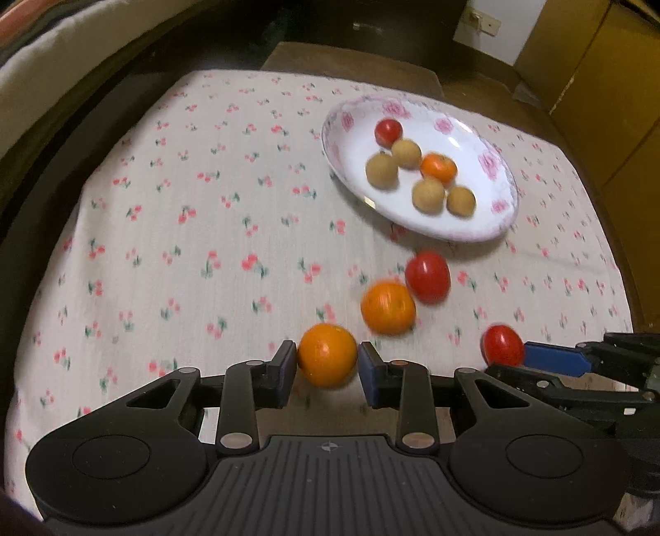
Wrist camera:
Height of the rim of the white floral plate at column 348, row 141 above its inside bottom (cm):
3
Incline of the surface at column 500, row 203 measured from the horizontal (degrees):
52
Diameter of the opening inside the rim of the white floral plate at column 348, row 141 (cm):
18
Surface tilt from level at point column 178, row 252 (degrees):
0
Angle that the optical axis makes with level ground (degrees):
60
